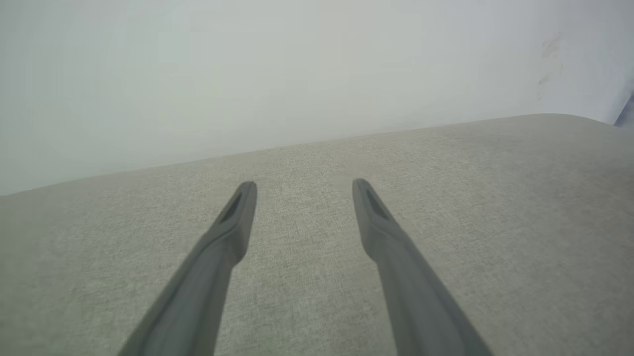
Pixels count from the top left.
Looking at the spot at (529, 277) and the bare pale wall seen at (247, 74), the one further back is the bare pale wall seen at (247, 74).
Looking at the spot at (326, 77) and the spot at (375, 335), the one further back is the spot at (326, 77).
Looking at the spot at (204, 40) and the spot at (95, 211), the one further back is the spot at (204, 40).
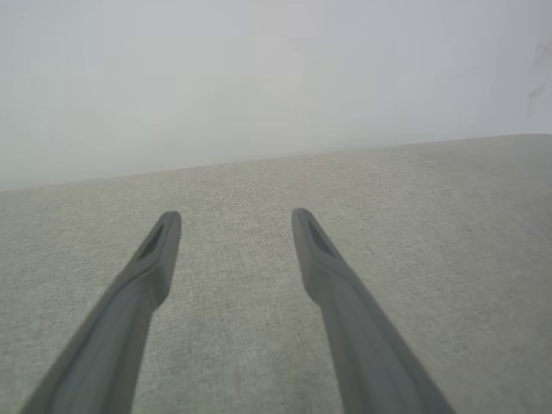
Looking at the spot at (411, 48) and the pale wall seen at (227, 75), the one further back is the spot at (411, 48).
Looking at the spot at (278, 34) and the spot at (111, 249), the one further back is the spot at (278, 34).
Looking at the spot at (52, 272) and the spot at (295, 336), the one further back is the spot at (52, 272).
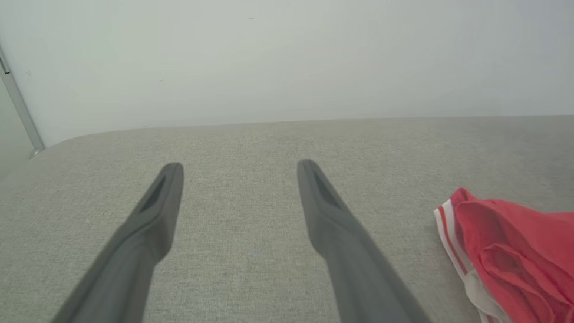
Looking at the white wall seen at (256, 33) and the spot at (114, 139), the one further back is the white wall seen at (256, 33).
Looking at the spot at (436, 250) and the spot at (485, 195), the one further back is the spot at (485, 195).
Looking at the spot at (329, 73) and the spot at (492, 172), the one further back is the spot at (329, 73).
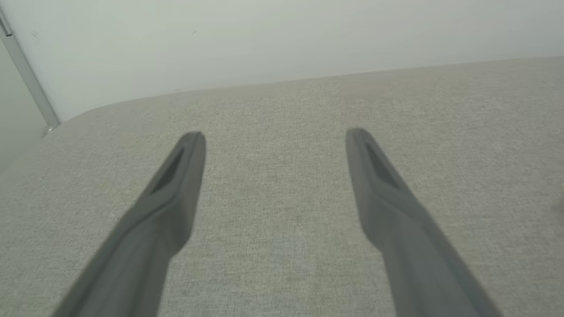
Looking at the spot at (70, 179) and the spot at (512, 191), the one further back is the spot at (70, 179).
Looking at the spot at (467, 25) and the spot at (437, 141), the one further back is the spot at (467, 25).
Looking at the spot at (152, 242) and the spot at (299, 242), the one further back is the spot at (299, 242).
